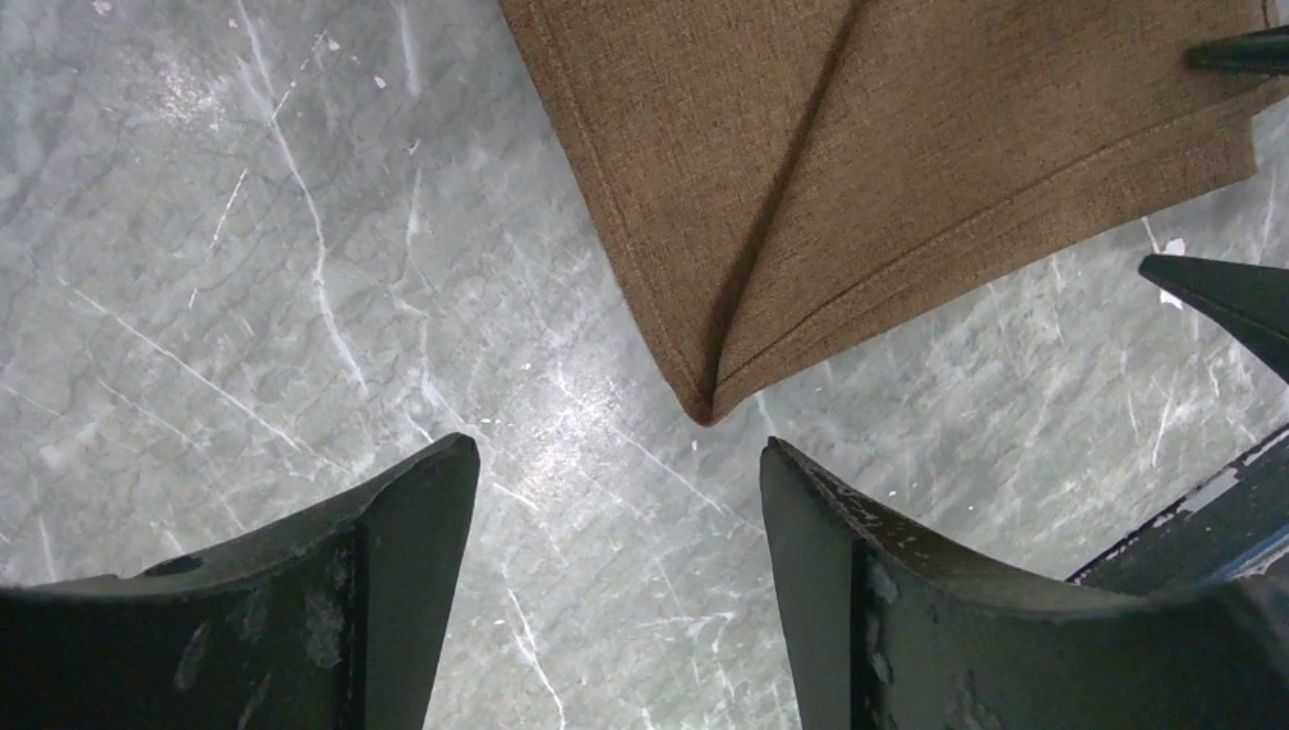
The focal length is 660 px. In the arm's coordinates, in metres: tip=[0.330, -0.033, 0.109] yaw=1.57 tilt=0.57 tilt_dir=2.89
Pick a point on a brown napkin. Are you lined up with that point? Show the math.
Brown napkin: at (839, 152)
Where the gripper would land: (584, 327)
Error right in the image ≈ 0.088 m
Error up in the image ≈ 0.063 m
Image right, in the arm's axes = (cos(yaw), sin(yaw)) = (cos(1.57), sin(1.57)) = (0.001, 1.000)
Image up, in the arm's axes = (-sin(yaw), cos(yaw)) = (-1.000, 0.001)
Move = error right × image right + error up × image up = 0.088 × (0.001, 1.000) + 0.063 × (-1.000, 0.001) = (-0.063, 0.088) m
New position = tip + move = (0.330, -0.033) + (-0.063, 0.088) = (0.267, 0.055) m
Length of the move = √((-0.063)² + 0.088²) = 0.108 m
Lined up (within 0.02 m)? 0.108 ≥ 0.02, so no
